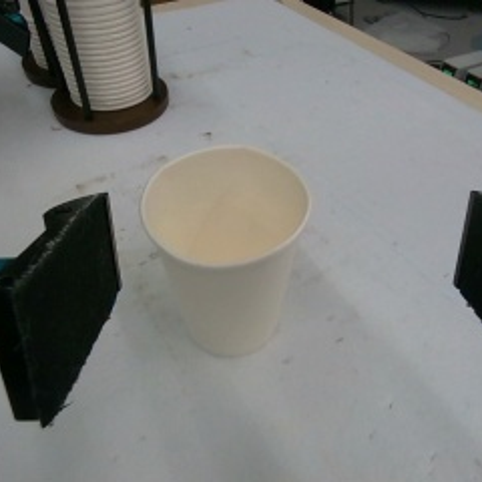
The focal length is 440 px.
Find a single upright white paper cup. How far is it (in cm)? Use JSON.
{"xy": [225, 246], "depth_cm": 23.8}
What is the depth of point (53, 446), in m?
0.201
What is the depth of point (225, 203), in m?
0.229
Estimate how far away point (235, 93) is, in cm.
43.5
